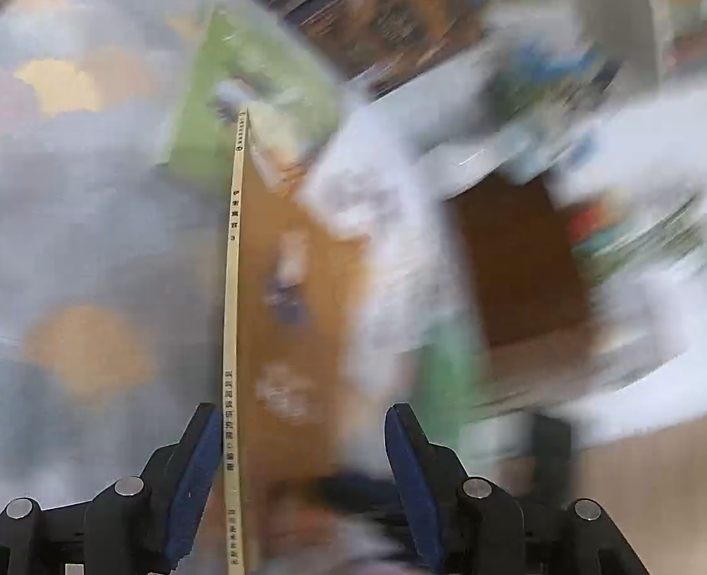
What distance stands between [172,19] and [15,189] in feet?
0.688

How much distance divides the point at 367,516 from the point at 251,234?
0.182 m

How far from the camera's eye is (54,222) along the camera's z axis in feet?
0.432

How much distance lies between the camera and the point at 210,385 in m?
0.182

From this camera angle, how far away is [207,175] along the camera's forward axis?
21.5 centimetres

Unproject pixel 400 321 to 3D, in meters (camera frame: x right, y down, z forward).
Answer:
(0.044, 0.031, 0.367)

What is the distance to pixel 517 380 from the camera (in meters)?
0.895

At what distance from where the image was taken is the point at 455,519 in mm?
69

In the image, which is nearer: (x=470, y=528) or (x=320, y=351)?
(x=470, y=528)

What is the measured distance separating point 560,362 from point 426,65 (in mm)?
652

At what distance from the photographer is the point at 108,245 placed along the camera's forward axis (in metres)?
0.154

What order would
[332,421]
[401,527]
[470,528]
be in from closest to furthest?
[470,528], [401,527], [332,421]

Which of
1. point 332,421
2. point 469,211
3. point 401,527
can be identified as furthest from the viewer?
point 469,211

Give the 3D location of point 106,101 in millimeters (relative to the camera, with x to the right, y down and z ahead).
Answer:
(-134, -108, 167)

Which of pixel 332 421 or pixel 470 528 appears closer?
pixel 470 528

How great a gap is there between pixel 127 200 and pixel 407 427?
0.547 ft

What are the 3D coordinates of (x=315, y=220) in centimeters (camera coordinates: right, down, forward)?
(-2.9, -5.2, 29.9)

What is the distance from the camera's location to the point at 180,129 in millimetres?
206

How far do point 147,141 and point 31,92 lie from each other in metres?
0.076

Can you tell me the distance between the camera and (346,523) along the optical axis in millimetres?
236

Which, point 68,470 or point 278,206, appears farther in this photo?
point 278,206

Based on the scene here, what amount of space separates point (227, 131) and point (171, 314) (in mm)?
135

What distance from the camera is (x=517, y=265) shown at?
65.5 centimetres
